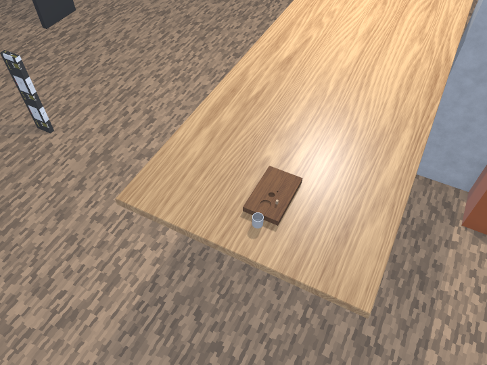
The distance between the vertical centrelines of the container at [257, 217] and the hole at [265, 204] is 56 mm.
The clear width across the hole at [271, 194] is 18 mm.
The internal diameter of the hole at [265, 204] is 31 mm.
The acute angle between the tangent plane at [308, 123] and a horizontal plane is 0 deg.
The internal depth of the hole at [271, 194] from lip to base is 9 mm.
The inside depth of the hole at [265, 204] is 5 mm.
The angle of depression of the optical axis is 50 deg.
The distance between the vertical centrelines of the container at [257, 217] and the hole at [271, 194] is 94 mm.
